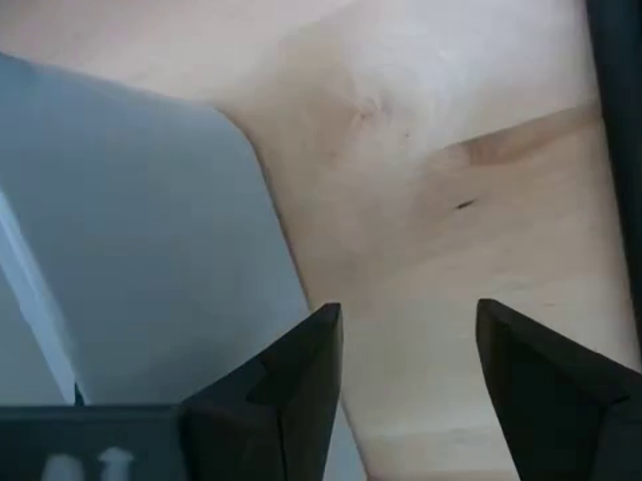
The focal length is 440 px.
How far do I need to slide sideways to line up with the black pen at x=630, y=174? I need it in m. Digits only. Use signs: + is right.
+0.053
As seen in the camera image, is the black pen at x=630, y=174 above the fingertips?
yes
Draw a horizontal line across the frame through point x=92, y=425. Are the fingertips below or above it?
above
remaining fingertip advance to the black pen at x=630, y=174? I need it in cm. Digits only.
0.7
